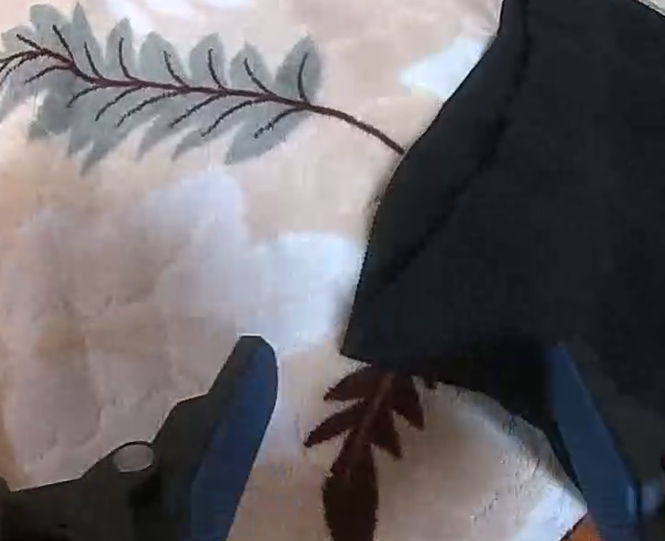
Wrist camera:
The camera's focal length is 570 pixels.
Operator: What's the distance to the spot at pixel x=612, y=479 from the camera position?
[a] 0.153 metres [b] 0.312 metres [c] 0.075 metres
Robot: c
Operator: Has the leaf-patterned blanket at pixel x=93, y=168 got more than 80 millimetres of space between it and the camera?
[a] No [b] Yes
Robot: b
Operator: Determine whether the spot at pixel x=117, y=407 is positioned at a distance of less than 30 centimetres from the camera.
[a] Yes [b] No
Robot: a
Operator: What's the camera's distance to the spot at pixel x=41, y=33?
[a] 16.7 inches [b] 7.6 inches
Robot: b
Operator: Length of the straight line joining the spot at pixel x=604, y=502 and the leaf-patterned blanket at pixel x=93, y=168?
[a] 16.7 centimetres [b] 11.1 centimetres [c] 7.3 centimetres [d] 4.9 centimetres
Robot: a
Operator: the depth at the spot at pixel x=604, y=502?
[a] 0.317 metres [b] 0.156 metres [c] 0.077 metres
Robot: c
